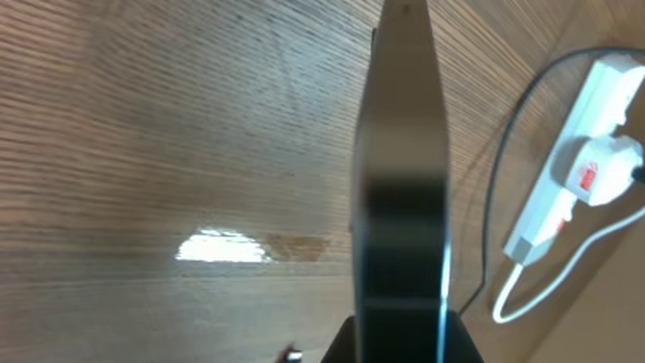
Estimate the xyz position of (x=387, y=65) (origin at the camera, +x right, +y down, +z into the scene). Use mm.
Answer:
(9, -16, 71)

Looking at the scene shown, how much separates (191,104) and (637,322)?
2.928 ft

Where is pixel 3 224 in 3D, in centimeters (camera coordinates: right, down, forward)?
(-9.9, 1.3, 17.6)

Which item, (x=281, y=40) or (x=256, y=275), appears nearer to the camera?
(x=281, y=40)

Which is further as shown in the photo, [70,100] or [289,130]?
[289,130]

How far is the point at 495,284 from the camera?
20.68 inches

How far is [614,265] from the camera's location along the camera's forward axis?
2.788 ft

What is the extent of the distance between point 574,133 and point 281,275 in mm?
264

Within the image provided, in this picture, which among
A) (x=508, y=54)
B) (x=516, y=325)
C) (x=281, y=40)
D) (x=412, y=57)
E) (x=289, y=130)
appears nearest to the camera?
(x=412, y=57)

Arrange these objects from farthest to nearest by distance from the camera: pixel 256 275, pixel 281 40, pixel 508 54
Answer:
1. pixel 508 54
2. pixel 256 275
3. pixel 281 40

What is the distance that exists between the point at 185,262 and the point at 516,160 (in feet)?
0.846

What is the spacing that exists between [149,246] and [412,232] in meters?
0.180

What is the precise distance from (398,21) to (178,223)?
15.7 centimetres

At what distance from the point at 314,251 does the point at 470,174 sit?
12.9 centimetres

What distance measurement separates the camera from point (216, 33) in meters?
0.178

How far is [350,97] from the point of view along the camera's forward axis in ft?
0.763

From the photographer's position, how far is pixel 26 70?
0.501ft

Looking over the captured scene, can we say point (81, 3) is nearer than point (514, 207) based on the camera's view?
Yes

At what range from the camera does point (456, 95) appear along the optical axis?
28.0 cm

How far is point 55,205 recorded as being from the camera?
182mm

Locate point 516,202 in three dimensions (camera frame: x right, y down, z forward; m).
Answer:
(0.169, 0.019, 0.428)

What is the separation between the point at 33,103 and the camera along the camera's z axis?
0.159 metres

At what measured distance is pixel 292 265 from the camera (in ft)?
0.923
